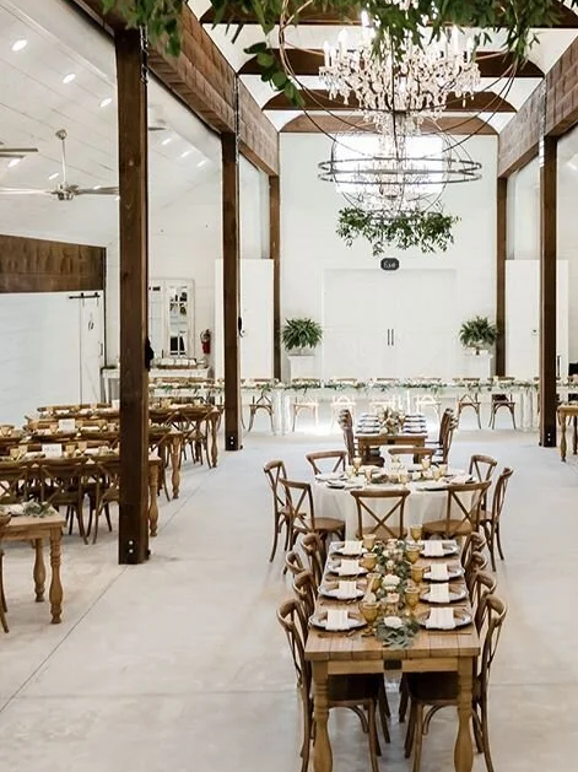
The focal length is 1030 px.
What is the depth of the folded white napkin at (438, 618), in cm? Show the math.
Edges: (424, 621), (455, 621)
Physical size ≈ 15.2 cm
Apparent size = 455 − 424 = 31 px
Depth = focal length × physical size / apparent size = 1030 × 15.2 / 31 = 505.0 cm
